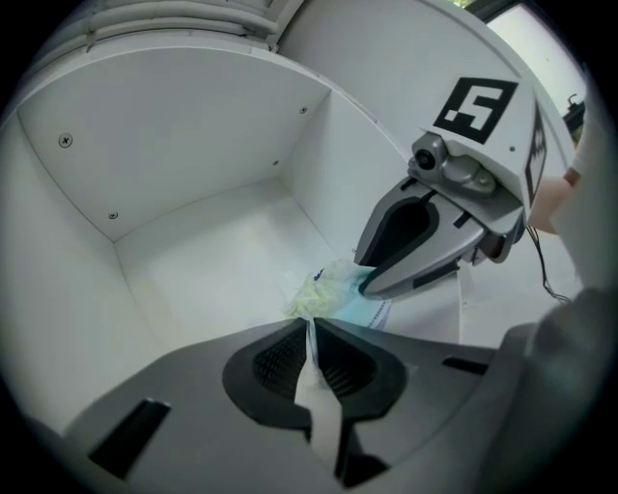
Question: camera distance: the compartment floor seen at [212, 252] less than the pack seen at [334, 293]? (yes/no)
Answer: no

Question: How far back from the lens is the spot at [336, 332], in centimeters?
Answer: 8.0cm

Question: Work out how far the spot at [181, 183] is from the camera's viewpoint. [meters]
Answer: 0.175m

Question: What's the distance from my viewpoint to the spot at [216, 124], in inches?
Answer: 5.4in

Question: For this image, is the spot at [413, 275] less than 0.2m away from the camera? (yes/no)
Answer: yes

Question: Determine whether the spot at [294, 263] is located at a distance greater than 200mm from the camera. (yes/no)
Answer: yes

